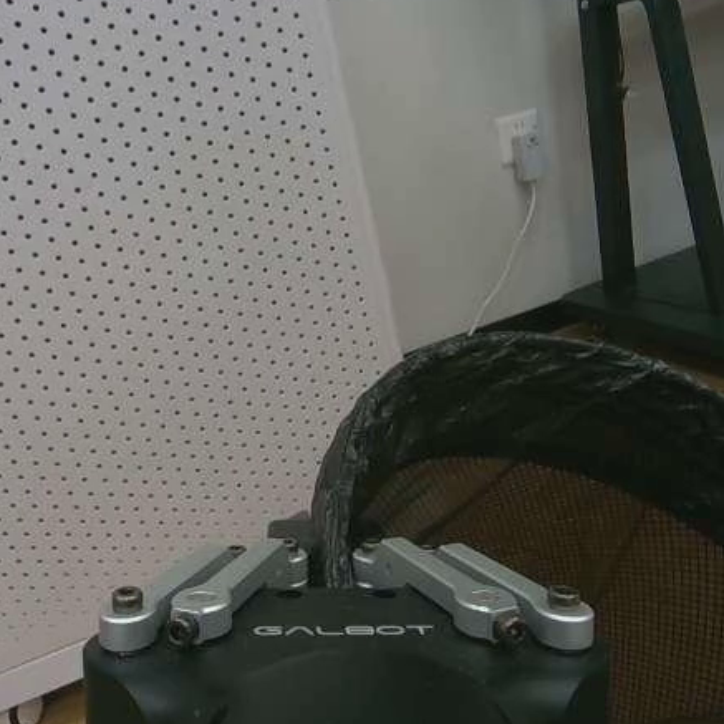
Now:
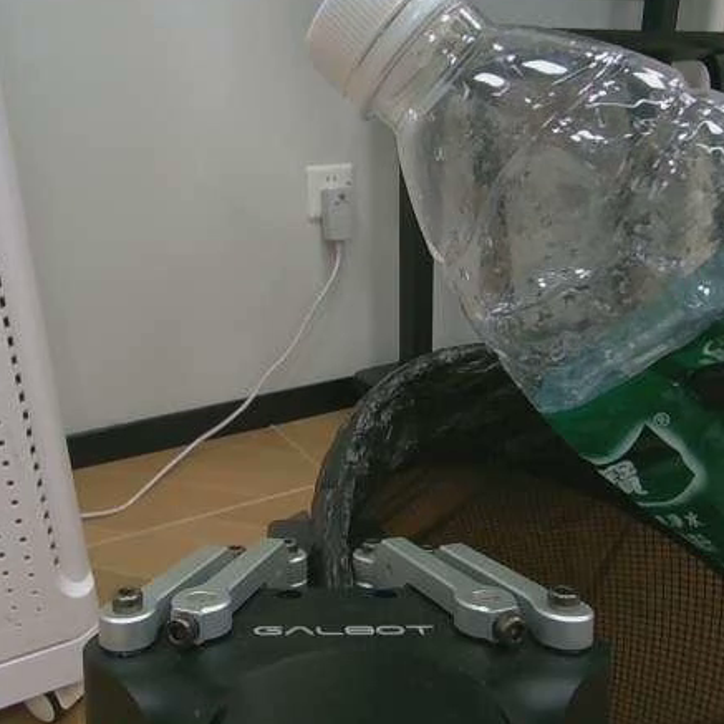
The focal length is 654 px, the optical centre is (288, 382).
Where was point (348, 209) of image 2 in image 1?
[538, 150]
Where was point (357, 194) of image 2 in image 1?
[543, 135]
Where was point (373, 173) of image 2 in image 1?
[556, 112]
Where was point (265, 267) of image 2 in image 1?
[471, 216]
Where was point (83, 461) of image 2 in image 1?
hidden
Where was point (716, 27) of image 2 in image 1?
out of view
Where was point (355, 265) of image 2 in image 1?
[549, 200]
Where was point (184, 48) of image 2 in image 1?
[384, 41]
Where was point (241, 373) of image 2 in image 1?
[459, 312]
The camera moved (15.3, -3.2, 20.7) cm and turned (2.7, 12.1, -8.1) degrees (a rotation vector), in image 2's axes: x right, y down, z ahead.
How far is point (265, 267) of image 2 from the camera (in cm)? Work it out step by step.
Same point in image 1: (471, 216)
Lens distortion: small
With the camera's turn undone = (471, 216) rotated by (-2.7, -12.1, 8.1) degrees = (346, 271)
Disparity in x = 346 − 265 = 81 px
Pixels from centre = 346 − 288 = 58 px
Depth = (focal length × move right − pixels from centre × move ahead) / disparity = (654 × 15.3 − 58 × 20.7) / 81 = (10006.2 − 1200.6) / 81 = 8805.6 / 81 = 108.7 cm
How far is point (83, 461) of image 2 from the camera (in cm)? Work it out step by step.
Same point in image 1: hidden, so can't triangulate
Depth ≈ 104.1 cm
